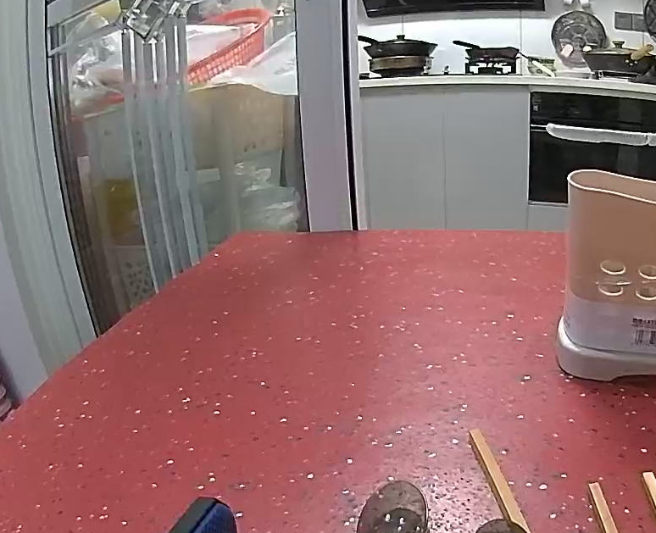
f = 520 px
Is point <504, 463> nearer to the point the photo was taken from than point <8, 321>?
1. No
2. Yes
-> 2.
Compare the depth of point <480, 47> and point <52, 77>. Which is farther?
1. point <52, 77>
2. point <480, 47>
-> 2.
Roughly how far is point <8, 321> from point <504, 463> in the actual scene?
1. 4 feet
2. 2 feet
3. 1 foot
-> 1.
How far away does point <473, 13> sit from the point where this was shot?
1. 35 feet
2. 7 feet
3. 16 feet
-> 2.
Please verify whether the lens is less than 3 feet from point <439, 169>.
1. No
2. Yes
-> 1.
